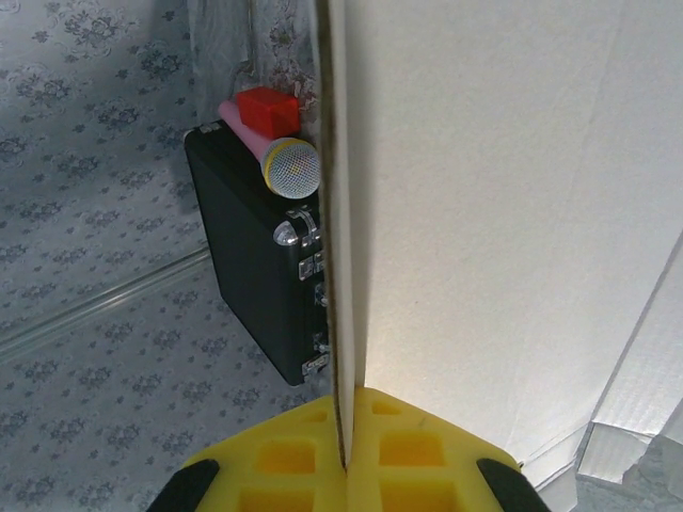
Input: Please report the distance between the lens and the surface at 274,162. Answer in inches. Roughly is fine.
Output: 14
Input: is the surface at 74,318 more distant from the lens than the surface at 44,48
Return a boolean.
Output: true
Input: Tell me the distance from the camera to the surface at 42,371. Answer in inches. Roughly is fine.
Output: 28
